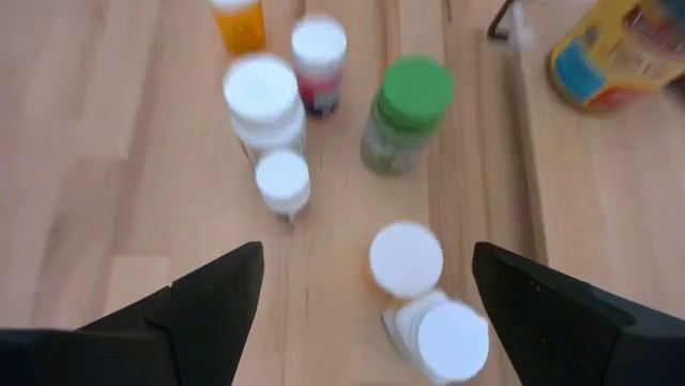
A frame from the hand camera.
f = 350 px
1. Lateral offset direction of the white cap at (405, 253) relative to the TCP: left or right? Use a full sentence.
Relative to the end effector, the white cap at (405, 253) falls on the right.
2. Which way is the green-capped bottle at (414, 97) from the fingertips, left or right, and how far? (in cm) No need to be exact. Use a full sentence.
Measured left/right from the fingertips, the green-capped bottle at (414, 97) sits 3 cm right.
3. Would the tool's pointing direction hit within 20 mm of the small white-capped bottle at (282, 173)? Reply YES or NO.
NO
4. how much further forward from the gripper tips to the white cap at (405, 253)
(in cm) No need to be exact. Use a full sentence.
The forward offset of the white cap at (405, 253) from the gripper's fingertips along the gripper's pointing direction is 9 cm.
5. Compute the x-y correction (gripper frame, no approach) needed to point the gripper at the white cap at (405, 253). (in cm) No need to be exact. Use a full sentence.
To center the white cap at (405, 253) on the tool axis, the gripper moves 3 cm right and 5 cm down.
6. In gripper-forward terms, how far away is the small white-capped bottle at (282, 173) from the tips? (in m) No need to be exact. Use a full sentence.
Only counting the approach direction, the small white-capped bottle at (282, 173) is forward of the fingertip plane by 0.11 m.
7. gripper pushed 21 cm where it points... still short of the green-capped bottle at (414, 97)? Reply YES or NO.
NO
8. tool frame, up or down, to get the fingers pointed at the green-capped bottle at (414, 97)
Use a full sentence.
For pointing at the green-capped bottle at (414, 97), the required vertical shift in the gripper frame is up.
